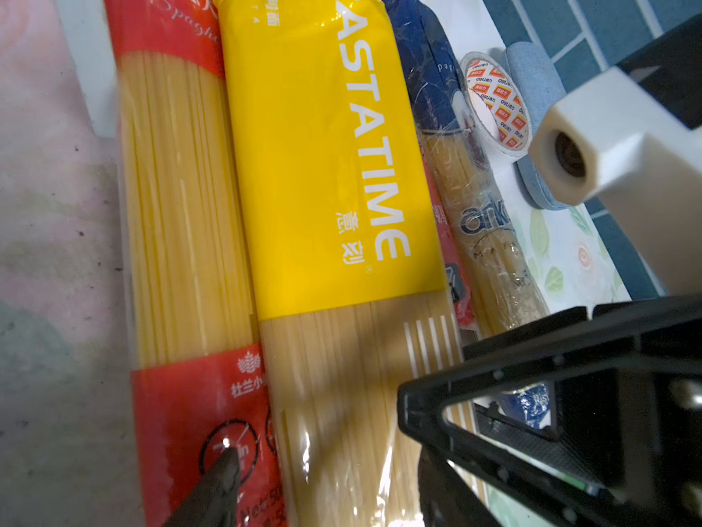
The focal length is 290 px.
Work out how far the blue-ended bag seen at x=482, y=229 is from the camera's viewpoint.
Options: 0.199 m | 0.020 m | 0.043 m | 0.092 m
0.199 m
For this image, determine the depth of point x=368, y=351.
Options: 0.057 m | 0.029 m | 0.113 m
0.113 m
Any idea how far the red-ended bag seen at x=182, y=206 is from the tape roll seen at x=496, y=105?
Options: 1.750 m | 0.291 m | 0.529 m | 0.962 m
0.291 m
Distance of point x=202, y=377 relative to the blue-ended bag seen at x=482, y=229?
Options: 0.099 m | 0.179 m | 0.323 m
0.179 m
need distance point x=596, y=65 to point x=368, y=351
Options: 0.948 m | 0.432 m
0.432 m
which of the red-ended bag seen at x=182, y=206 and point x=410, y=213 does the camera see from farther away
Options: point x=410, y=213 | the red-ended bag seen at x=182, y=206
point x=410, y=213
